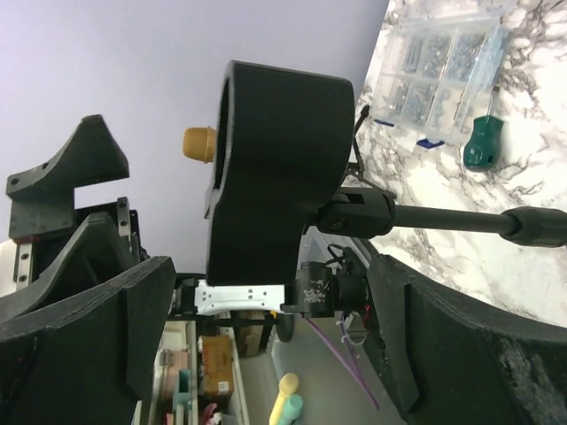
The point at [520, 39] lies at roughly 37.0 cm from the camera.
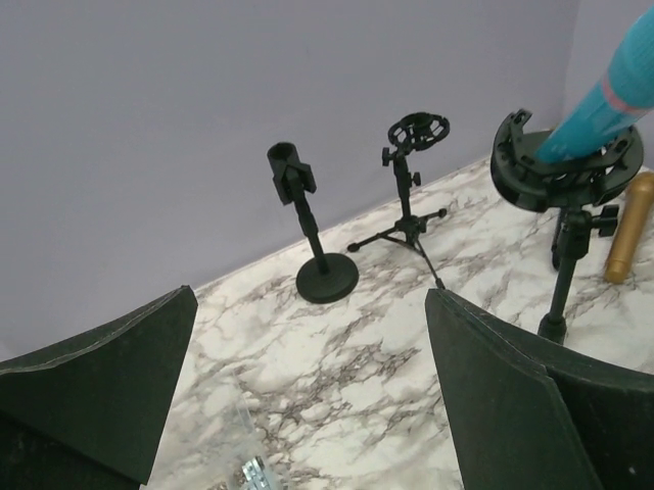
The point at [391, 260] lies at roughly 69.8 cm from the camera.
